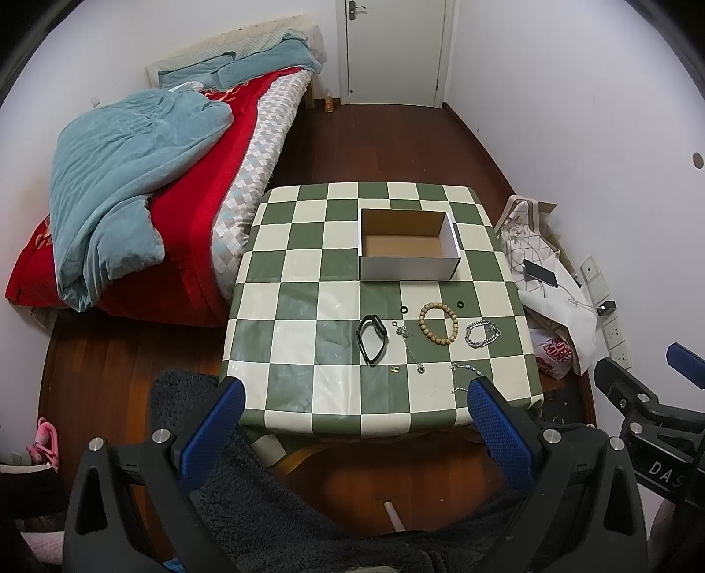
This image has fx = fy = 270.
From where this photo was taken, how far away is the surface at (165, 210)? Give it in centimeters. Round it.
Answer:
approx. 55 centimeters
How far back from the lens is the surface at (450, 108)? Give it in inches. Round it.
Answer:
approx. 73 inches
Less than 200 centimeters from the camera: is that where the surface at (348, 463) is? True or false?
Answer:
true
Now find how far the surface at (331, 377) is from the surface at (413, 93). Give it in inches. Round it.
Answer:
approx. 98 inches
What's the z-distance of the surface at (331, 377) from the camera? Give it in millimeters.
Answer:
approx. 415 millimeters
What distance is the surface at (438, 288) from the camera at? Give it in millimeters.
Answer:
approx. 495 millimeters
